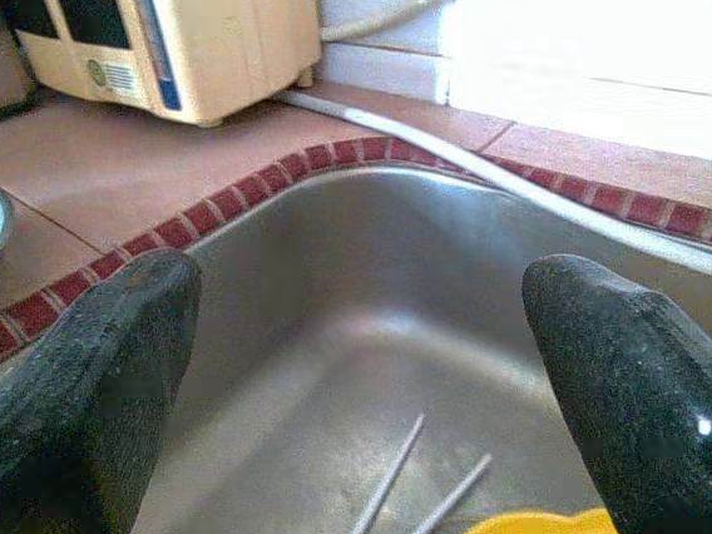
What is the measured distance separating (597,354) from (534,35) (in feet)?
1.023

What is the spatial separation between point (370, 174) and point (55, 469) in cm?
29.7

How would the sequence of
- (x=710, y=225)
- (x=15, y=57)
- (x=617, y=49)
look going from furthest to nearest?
(x=15, y=57) → (x=617, y=49) → (x=710, y=225)

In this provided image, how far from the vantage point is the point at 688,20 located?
27.7 cm

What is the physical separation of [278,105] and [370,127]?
9.0 cm

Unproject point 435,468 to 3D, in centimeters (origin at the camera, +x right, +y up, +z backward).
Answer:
(5.1, -13.0, -32.7)

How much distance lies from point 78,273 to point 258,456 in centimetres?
17.2

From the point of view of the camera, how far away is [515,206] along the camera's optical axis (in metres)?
0.289

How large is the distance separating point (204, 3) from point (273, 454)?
295 mm

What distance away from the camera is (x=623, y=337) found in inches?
2.81

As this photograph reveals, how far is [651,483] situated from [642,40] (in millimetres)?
310

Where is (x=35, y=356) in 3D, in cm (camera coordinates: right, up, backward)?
(-4.1, -1.1, -6.2)

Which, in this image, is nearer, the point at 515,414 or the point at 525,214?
the point at 525,214

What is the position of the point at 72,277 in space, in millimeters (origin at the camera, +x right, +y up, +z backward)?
(-139, -5, -238)

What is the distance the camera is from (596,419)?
3.02 inches

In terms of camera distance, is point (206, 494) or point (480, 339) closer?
point (206, 494)

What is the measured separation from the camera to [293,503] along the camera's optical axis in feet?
1.030

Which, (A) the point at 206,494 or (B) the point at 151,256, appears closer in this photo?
(B) the point at 151,256

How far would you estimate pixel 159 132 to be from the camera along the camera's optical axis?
37.1 cm

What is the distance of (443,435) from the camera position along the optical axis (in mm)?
343

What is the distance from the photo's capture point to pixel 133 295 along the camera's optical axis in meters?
0.076

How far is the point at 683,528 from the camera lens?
61 millimetres

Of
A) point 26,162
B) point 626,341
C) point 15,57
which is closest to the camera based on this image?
point 626,341
